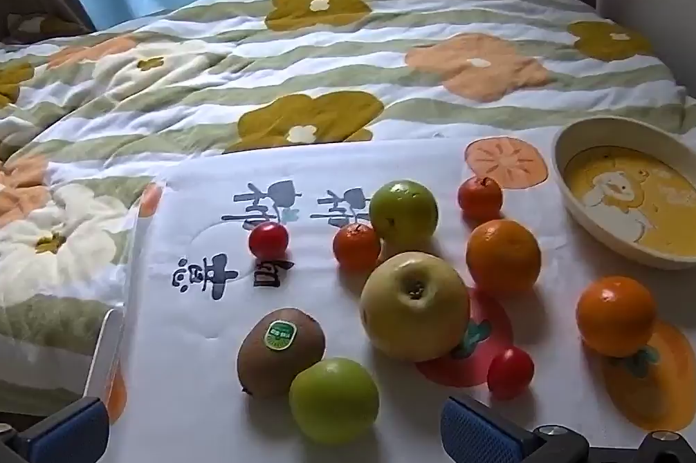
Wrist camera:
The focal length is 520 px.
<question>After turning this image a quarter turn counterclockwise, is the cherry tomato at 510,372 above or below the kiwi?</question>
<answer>above</answer>
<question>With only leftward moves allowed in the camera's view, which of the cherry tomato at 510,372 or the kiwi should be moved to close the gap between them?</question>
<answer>the cherry tomato</answer>
